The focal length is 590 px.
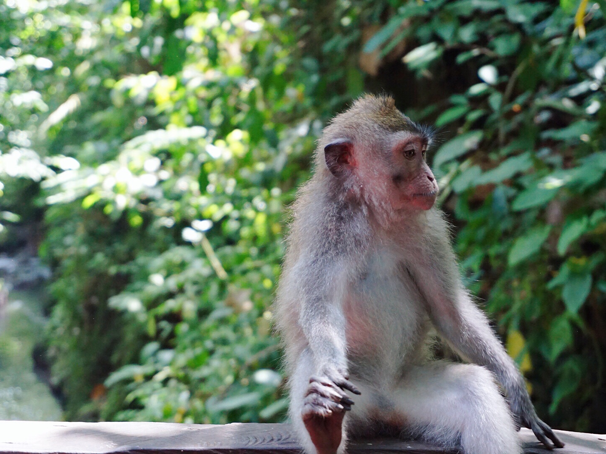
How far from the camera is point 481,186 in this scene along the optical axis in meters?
4.39

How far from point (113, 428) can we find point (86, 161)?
3687 mm

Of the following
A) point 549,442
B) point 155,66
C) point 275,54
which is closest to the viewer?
point 549,442

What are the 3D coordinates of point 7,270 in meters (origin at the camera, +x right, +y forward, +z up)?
(-1.80, 3.60, -0.27)

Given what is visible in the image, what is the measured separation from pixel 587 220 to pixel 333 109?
2.09 meters

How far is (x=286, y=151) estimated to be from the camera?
170 inches

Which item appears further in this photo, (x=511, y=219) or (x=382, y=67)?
(x=382, y=67)

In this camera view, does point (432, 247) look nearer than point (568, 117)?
Yes

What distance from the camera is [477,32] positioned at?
156 inches

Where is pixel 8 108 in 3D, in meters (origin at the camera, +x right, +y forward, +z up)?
(-1.34, 2.67, 0.54)

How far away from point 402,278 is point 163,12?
2429 mm

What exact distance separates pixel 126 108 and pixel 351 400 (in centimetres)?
561

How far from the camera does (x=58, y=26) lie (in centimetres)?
382

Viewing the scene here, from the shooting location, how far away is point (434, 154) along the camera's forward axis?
13.5ft

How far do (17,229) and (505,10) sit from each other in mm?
3438

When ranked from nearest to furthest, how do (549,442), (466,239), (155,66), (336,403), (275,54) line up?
1. (336,403)
2. (549,442)
3. (466,239)
4. (275,54)
5. (155,66)

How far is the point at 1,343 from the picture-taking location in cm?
319

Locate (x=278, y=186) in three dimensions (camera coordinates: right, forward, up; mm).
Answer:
(-206, 5030, 345)

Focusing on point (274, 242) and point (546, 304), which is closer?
point (546, 304)

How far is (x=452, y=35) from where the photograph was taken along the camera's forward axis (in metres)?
3.21

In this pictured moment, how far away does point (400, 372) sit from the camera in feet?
7.06

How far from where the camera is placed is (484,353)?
2272mm

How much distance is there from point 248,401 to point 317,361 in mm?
1988
